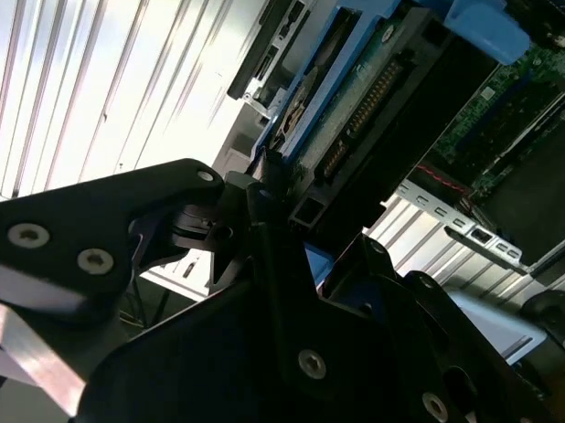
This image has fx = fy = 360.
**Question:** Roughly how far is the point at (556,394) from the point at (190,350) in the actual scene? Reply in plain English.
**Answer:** Straight-line distance, the point at (556,394) to the point at (190,350): 249.0 centimetres.

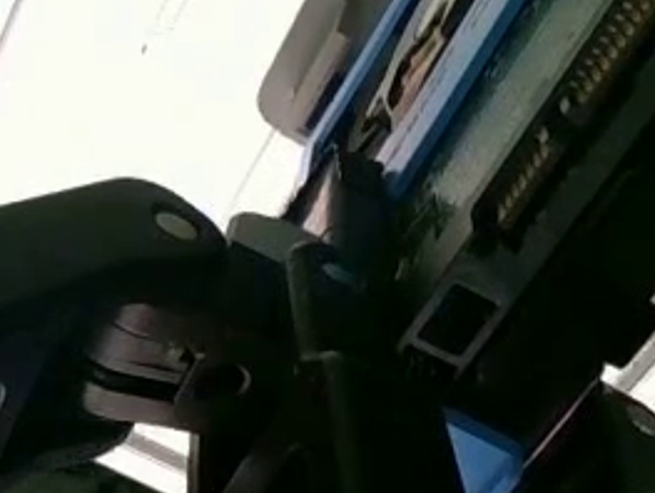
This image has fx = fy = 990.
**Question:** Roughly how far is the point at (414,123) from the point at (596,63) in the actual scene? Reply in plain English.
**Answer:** Straight-line distance, the point at (414,123) to the point at (596,63): 5.1 centimetres.

